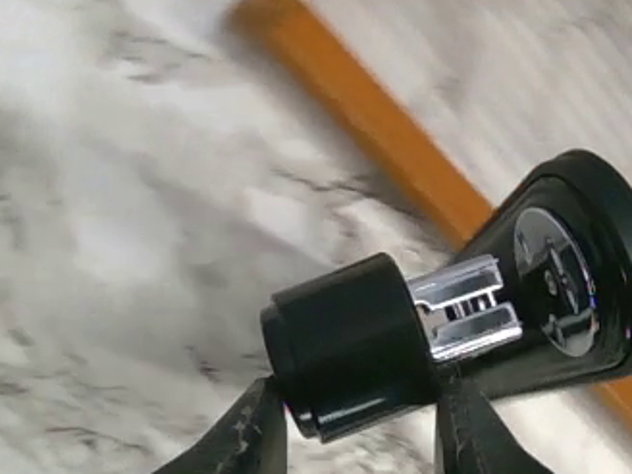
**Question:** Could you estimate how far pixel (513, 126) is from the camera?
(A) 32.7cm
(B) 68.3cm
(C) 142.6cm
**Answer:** (A) 32.7cm

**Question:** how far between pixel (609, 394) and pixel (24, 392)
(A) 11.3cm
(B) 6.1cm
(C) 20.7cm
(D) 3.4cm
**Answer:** (C) 20.7cm

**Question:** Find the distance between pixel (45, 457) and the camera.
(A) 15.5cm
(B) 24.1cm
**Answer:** (B) 24.1cm

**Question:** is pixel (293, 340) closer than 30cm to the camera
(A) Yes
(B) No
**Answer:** (A) Yes

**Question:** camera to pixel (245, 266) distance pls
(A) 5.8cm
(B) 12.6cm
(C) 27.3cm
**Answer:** (C) 27.3cm

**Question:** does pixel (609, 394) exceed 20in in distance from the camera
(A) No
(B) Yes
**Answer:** (A) No

